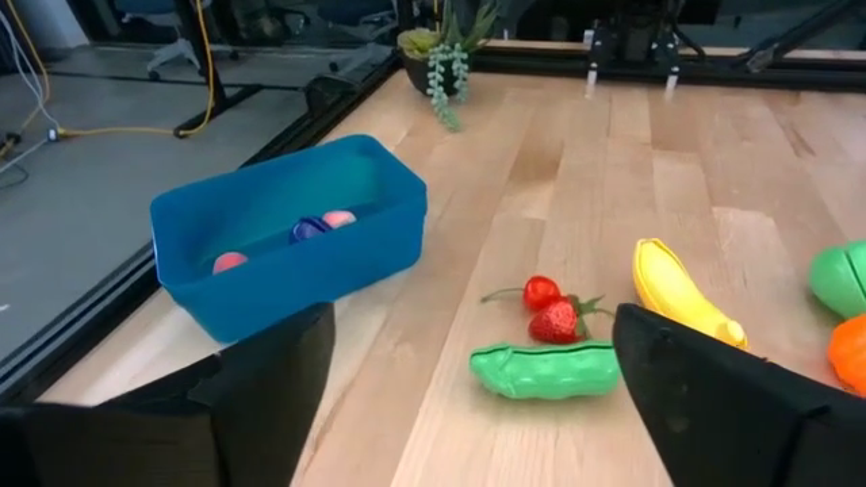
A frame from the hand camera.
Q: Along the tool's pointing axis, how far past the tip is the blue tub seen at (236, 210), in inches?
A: Approximately 10.5 inches.
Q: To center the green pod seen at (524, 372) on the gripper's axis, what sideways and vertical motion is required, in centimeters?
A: Right 3.8 centimeters / down 9.2 centimeters.
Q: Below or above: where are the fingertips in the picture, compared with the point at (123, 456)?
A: Above.
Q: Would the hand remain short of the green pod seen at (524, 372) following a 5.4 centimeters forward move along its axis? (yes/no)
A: Yes.
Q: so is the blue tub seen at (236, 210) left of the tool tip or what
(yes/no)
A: Yes.
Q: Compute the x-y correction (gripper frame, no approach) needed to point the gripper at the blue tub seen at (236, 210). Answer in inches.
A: Left 7.2 inches / down 1.7 inches.
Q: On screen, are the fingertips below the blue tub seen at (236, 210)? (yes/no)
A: Yes.
